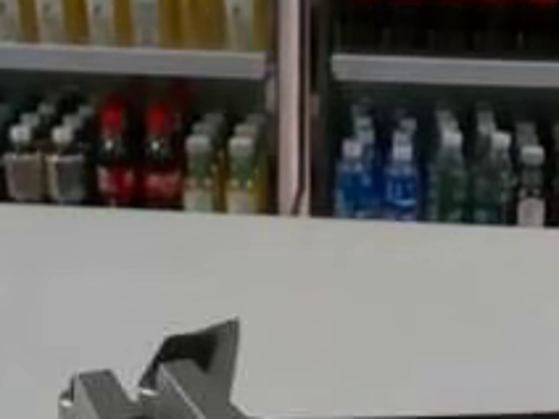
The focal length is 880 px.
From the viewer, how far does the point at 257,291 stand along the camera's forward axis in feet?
1.692

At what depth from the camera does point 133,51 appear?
141.1cm

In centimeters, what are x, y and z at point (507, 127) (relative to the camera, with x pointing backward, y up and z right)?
(-153.6, 14.7, 41.3)

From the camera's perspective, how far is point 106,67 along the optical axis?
1426 mm

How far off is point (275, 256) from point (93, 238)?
4.75 inches

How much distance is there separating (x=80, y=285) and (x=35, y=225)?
0.097 meters

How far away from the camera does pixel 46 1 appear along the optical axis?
1.427 metres

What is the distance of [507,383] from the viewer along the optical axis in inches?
16.57

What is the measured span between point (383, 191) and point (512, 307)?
3.198ft

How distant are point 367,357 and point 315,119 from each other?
92.2cm

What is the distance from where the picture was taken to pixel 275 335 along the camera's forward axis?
473 millimetres

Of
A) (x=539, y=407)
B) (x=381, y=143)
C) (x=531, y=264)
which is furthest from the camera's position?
(x=381, y=143)

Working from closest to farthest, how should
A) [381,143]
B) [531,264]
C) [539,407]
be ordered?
[539,407] → [531,264] → [381,143]

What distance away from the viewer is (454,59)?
1.340m

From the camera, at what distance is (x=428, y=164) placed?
146.6 centimetres

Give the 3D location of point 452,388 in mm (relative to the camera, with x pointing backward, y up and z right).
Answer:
(-421, -88, 85)

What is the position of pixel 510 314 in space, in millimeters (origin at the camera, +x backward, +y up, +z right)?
(-482, -60, 131)

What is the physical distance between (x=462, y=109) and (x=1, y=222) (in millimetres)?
1110

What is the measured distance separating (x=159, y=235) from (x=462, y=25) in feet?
3.023

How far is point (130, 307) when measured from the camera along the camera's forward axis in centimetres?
50.6

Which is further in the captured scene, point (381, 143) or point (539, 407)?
point (381, 143)
